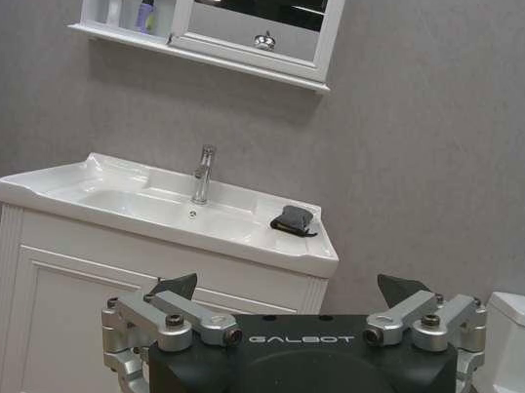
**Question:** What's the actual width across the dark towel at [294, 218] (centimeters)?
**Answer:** Around 12.1 centimeters

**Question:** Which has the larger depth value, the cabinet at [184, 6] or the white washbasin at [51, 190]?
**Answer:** The cabinet

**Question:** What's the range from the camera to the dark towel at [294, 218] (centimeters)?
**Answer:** Around 118.3 centimeters

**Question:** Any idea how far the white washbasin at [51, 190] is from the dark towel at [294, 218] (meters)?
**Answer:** Around 0.671 meters

